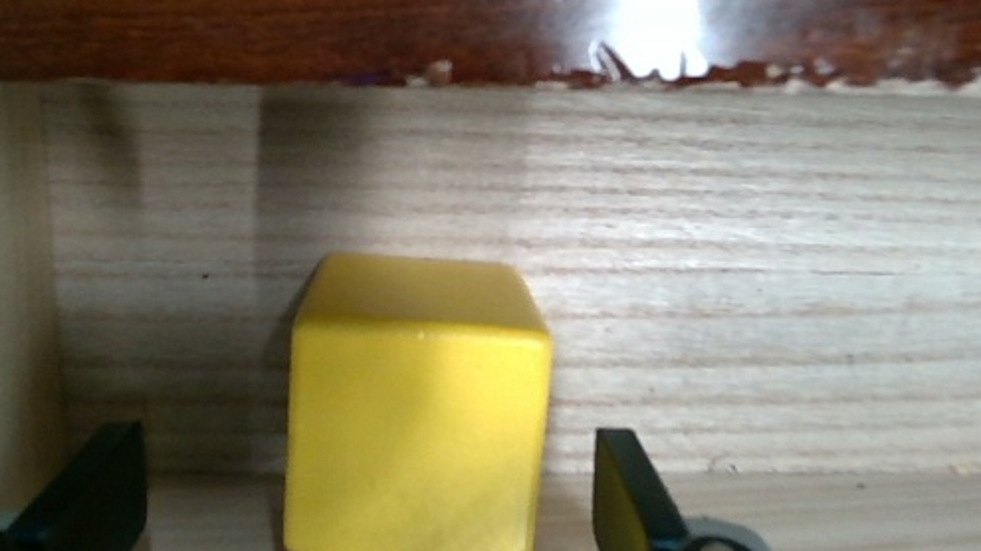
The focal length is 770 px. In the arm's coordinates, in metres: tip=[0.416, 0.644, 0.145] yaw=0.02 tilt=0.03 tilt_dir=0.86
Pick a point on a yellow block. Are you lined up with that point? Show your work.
Yellow block: pixel (419, 367)
Spot straight below the gripper: (376, 446)
Error right in the picture ≈ 0.008 m
Error up in the picture ≈ 0.025 m
Picture right, in the arm's axes = (cos(yaw), sin(yaw)) = (cos(0.02), sin(0.02)) = (1.000, 0.020)
Picture up, in the arm's axes = (-sin(yaw), cos(yaw)) = (-0.020, 1.000)
Move = error right * picture right + error up * picture up = 0.008 * (1.000, 0.020) + 0.025 * (-0.020, 1.000) = (0.007, 0.025) m
Goal = tip + move = (0.416, 0.644) + (0.007, 0.025) = (0.423, 0.669) m
Distance to move = sqrt(0.007^2 + 0.025^2) = 0.026 m
Lined up (within 0.02 m)? 0.026 >= 0.02, so no
